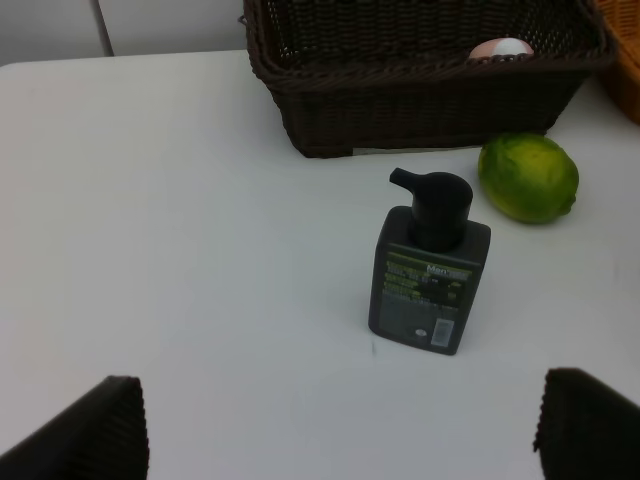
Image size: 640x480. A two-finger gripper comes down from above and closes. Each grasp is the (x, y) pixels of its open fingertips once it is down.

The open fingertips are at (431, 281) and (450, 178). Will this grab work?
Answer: Yes

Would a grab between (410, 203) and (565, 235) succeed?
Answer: No

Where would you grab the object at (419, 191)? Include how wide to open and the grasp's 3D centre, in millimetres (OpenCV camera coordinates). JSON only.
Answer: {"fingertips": [[348, 206], [502, 236]], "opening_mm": 90, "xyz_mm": [58, -13, 355]}

